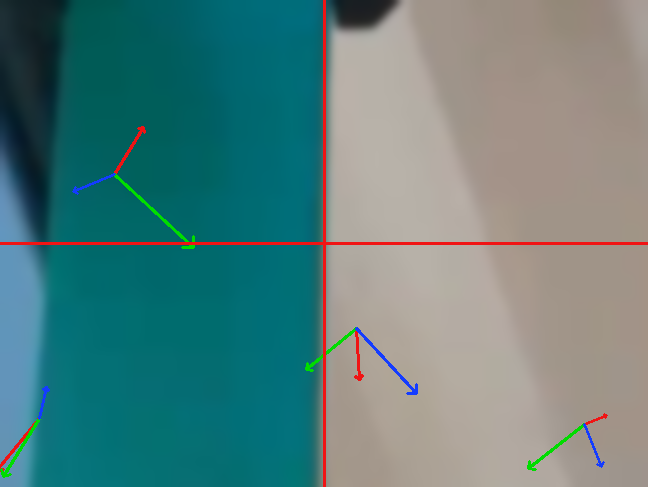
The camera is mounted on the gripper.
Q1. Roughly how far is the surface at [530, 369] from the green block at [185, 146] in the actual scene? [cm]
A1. Around 18.6 centimetres.

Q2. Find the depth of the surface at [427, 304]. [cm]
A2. Around 27.0 centimetres.

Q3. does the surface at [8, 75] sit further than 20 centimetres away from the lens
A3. Yep.

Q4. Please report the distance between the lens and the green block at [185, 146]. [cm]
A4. Around 9.3 centimetres.

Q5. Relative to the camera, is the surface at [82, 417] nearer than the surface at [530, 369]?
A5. Yep.

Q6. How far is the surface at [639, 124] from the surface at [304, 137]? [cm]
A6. Around 16.1 centimetres.

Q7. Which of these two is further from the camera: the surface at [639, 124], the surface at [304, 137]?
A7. The surface at [639, 124].

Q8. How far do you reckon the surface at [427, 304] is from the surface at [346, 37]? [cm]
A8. Around 7.1 centimetres.

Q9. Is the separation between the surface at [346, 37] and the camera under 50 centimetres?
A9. Yep.

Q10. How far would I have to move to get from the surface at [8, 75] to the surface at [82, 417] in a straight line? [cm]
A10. Around 21.4 centimetres.

